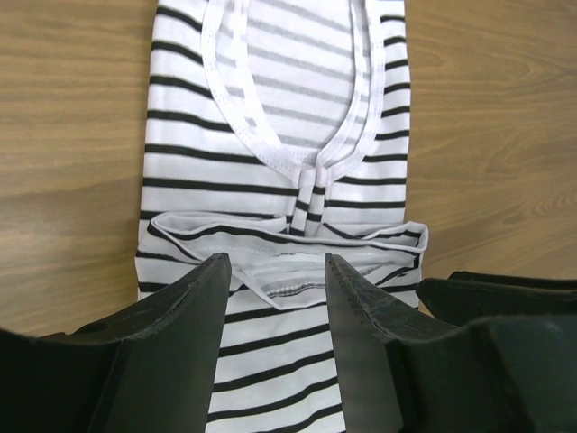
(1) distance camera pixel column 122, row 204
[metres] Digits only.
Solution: 0.195
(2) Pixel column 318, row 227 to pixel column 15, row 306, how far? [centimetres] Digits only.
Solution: 17.6
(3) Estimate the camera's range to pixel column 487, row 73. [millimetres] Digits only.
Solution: 360
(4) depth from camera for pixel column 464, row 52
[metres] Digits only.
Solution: 0.341
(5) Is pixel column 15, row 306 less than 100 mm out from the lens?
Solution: no
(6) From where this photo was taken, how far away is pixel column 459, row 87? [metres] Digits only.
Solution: 0.337
